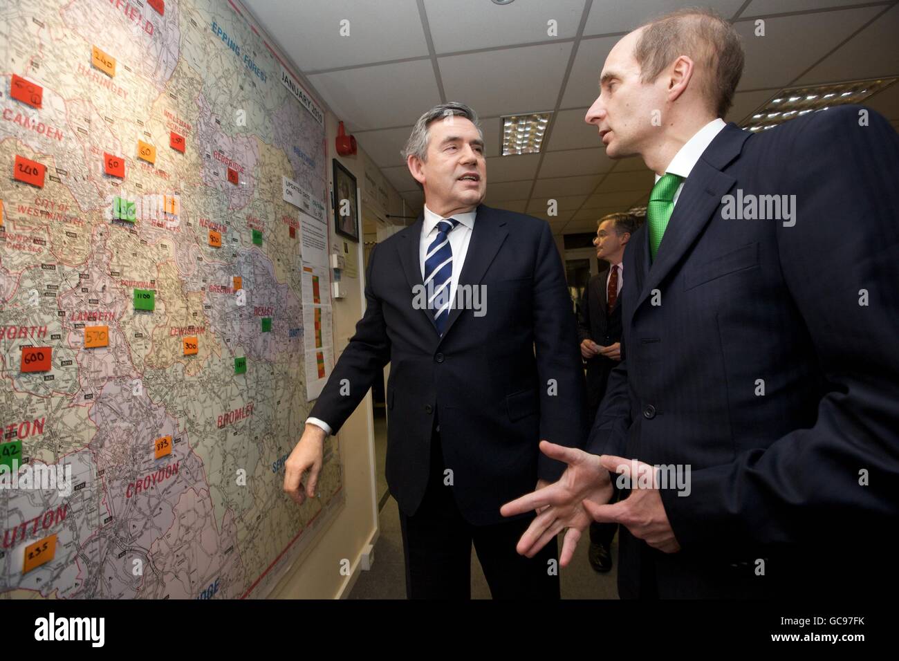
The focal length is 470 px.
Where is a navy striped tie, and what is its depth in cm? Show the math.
Position in the image: (440, 274)
Endpoints: (437, 331), (442, 220)
Size in the image = √((442 − 437)² + (331 − 220)²) = 111 px
True size ≈ 26.9 cm
Distance = focal length × true size / size in the image = 470 × 26.9 / 111 = 113.9 cm
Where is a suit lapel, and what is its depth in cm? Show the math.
Position in the image: (693, 207)
Endpoints: (635, 308), (738, 128)
Size in the image = √((738 − 635)² + (308 − 128)²) = 207 px
True size ≈ 33.5 cm
Distance = focal length × true size / size in the image = 470 × 33.5 / 207 = 76.1 cm
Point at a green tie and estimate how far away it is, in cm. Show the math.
Position in the image: (661, 209)
Endpoints: (650, 256), (669, 173)
Size in the image = √((669 − 650)² + (256 − 173)²) = 85 px
True size ≈ 15.6 cm
Distance = focal length × true size / size in the image = 470 × 15.6 / 85 = 86.3 cm
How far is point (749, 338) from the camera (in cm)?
70.1
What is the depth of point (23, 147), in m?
0.80
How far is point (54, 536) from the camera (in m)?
0.84
